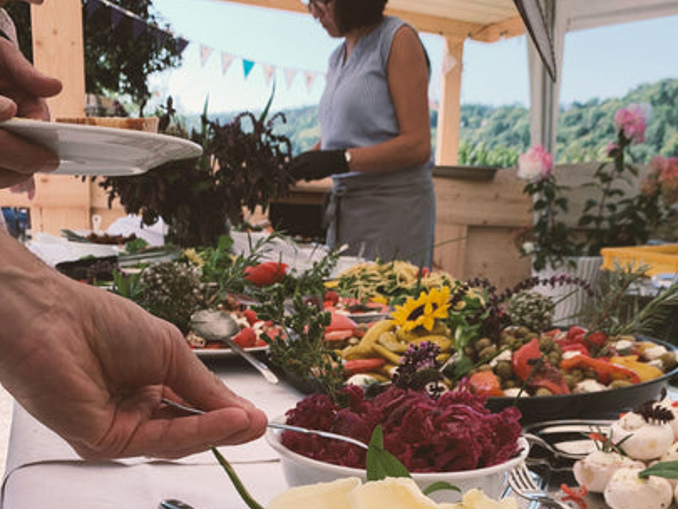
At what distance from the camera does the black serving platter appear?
42.4 in
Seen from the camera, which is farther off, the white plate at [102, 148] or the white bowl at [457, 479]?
the white plate
